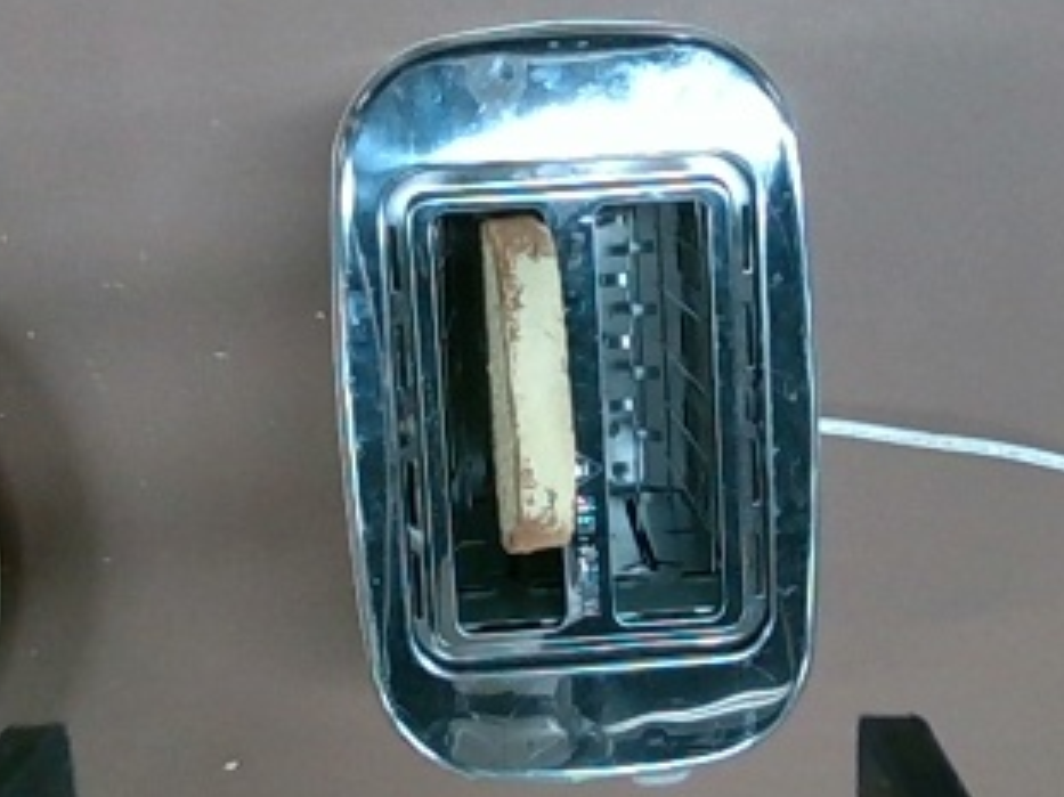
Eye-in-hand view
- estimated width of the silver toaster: 15.4 cm
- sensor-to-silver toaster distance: 43.1 cm
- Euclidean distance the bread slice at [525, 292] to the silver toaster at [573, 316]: 3.4 cm
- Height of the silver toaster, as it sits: 21.5 cm
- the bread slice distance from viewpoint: 40.2 cm
